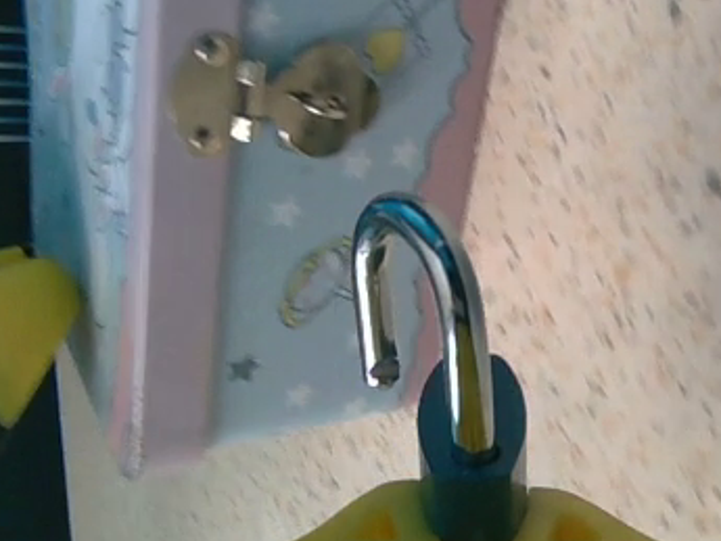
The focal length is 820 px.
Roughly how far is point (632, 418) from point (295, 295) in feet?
0.24

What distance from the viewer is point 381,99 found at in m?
0.17

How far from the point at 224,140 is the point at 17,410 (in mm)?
80

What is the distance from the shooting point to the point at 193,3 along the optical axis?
0.476ft

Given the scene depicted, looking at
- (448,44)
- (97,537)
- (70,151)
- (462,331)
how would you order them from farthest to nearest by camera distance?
1. (97,537)
2. (70,151)
3. (448,44)
4. (462,331)

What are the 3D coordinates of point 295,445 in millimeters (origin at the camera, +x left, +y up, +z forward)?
(22, -61, 296)

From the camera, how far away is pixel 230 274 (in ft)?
0.56

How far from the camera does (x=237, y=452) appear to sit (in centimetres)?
35.0

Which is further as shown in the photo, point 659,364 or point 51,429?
point 51,429

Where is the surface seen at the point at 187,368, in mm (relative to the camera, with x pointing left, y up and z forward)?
(35, -20, 174)

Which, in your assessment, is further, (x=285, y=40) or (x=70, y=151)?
(x=70, y=151)

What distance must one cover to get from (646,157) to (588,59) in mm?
24

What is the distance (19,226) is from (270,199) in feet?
2.42

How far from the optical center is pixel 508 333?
182mm

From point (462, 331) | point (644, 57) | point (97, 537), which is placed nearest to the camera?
point (462, 331)

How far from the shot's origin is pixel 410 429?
0.22 metres

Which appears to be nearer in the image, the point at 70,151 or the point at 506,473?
the point at 506,473

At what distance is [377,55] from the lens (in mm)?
165

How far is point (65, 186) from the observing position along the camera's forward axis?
0.713ft

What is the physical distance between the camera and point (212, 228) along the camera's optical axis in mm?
164

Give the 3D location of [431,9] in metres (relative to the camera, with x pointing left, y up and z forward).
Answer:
(-0.015, 0.054, 0.166)
